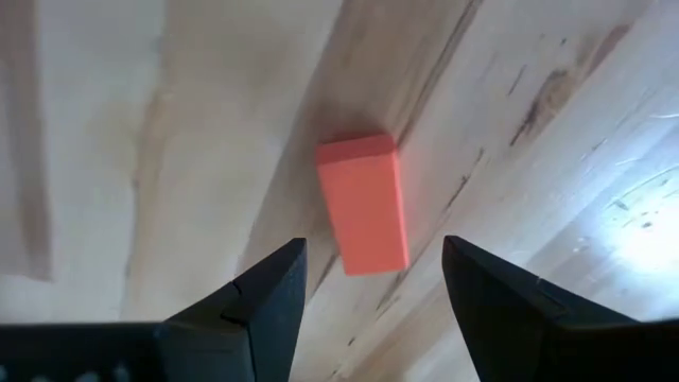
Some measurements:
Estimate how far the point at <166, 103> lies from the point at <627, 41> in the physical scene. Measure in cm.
roughly 16.2cm

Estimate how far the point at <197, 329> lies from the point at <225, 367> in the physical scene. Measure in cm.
roughly 1.1cm

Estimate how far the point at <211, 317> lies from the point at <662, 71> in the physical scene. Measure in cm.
roughly 15.9cm

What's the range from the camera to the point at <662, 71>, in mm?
roughly 119mm

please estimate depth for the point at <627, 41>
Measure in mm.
roughly 113mm

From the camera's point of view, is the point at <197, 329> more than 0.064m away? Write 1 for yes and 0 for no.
0

